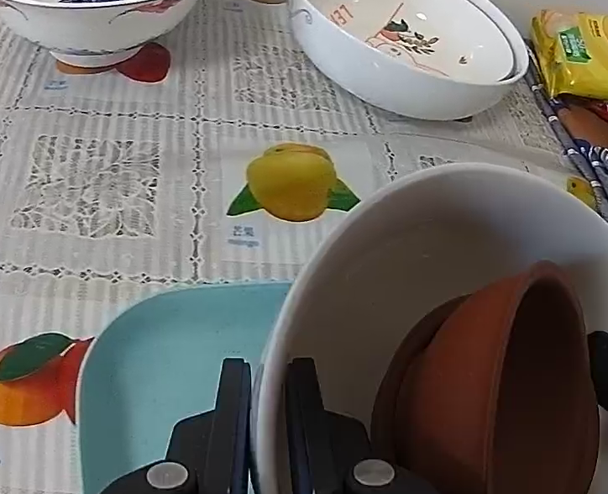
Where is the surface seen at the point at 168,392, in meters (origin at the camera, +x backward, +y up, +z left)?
(-0.212, -0.063, 0.058)

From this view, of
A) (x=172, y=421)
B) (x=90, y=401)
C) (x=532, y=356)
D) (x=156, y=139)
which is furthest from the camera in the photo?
(x=156, y=139)

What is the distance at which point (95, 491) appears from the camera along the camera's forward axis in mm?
159

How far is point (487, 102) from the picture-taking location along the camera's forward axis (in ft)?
1.11

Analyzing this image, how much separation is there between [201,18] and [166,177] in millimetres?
178

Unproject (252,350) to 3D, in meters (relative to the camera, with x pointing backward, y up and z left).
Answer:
(-0.232, -0.047, 0.023)

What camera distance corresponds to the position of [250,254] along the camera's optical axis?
275 millimetres

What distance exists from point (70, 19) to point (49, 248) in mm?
128

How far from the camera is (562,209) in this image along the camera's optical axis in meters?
0.13

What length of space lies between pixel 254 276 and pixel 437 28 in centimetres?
29.8

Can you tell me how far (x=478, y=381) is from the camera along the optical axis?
0.09 metres

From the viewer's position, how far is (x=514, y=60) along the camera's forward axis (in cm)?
36.3

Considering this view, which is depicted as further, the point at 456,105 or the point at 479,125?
the point at 479,125

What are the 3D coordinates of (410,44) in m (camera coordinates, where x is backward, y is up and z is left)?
(-0.415, 0.173, -0.093)

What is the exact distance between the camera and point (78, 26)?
0.25m

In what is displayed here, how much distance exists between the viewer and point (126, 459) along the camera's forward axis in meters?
0.19

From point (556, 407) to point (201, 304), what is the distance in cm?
14.9

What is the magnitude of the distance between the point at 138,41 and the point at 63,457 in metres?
0.24

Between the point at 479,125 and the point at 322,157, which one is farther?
the point at 479,125

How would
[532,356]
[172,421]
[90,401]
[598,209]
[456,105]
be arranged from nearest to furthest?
1. [532,356]
2. [90,401]
3. [172,421]
4. [456,105]
5. [598,209]

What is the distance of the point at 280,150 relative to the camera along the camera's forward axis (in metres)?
0.32

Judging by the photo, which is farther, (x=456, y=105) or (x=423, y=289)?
(x=456, y=105)

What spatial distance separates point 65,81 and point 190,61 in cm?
9.1
